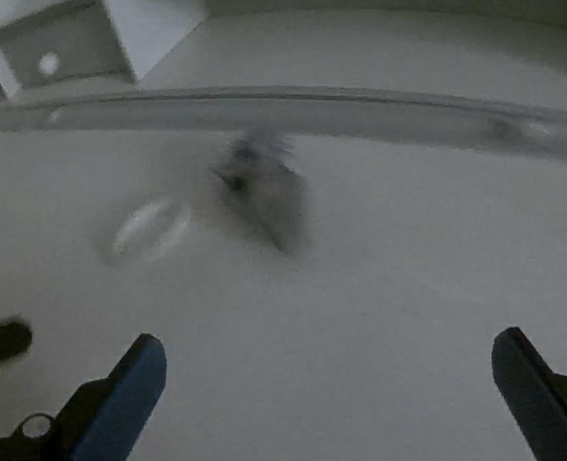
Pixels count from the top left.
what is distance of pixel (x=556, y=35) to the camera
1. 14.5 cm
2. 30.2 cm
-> 2.
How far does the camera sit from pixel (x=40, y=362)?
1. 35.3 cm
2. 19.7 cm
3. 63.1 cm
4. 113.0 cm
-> 2.
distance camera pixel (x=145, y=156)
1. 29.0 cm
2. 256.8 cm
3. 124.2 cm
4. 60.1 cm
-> 1.
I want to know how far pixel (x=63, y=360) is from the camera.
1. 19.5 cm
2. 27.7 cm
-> 1.
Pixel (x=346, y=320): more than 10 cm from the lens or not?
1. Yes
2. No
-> 1.
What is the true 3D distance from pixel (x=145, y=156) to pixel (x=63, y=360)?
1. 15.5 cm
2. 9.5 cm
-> 1.
